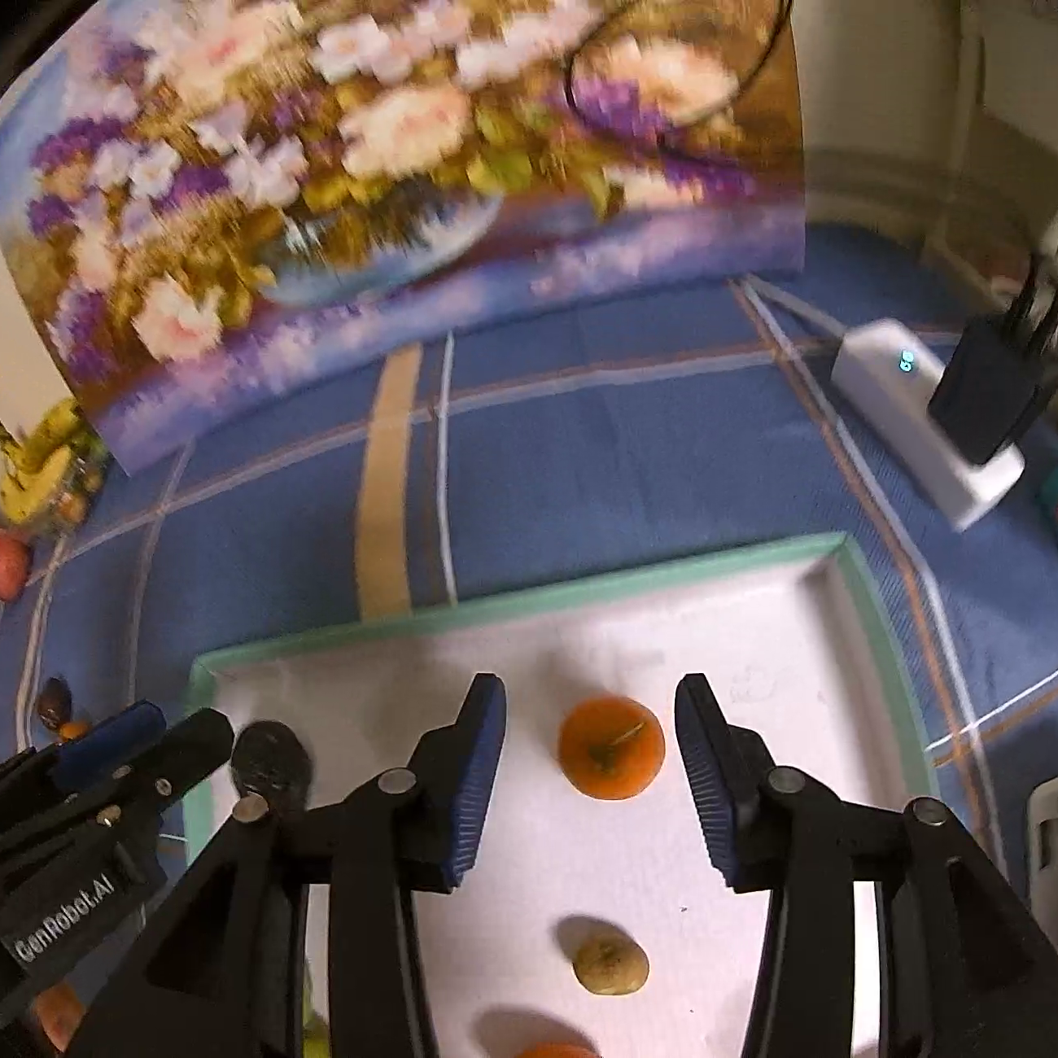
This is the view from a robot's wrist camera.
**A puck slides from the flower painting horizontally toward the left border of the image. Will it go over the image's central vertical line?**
no

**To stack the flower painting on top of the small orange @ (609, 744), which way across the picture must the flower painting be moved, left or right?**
right

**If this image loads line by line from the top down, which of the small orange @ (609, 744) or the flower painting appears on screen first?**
the flower painting

